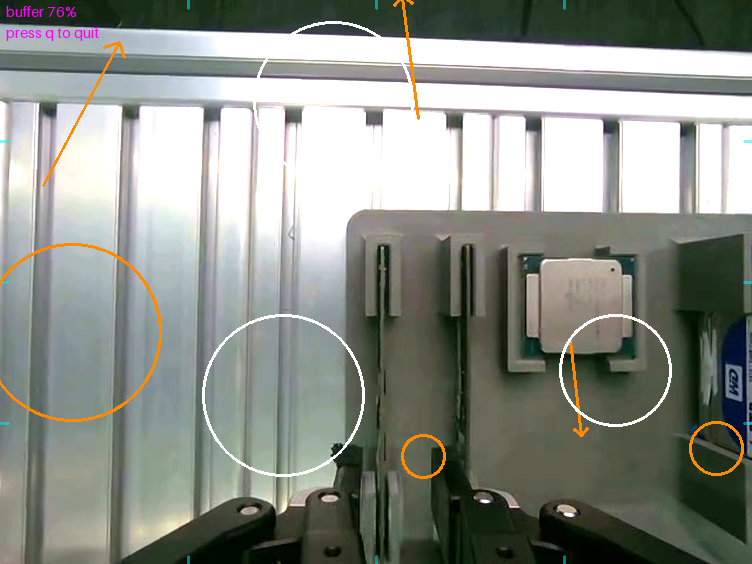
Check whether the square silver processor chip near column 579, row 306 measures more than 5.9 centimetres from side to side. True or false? False.
